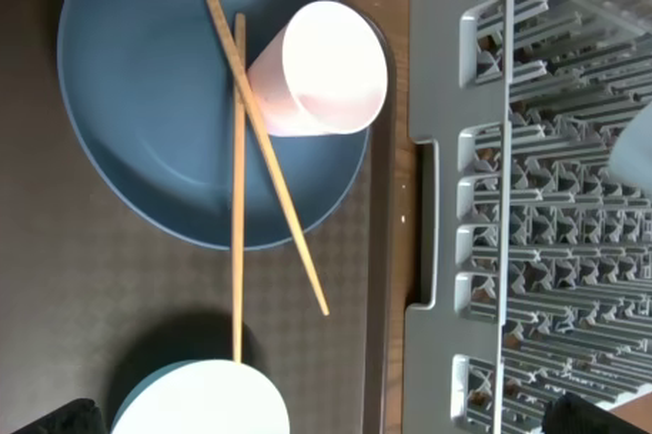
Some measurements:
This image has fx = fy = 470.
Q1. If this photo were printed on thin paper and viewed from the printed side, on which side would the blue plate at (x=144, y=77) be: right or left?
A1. left

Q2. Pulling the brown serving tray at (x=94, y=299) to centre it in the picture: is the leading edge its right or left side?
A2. right

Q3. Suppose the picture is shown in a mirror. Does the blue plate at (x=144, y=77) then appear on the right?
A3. yes

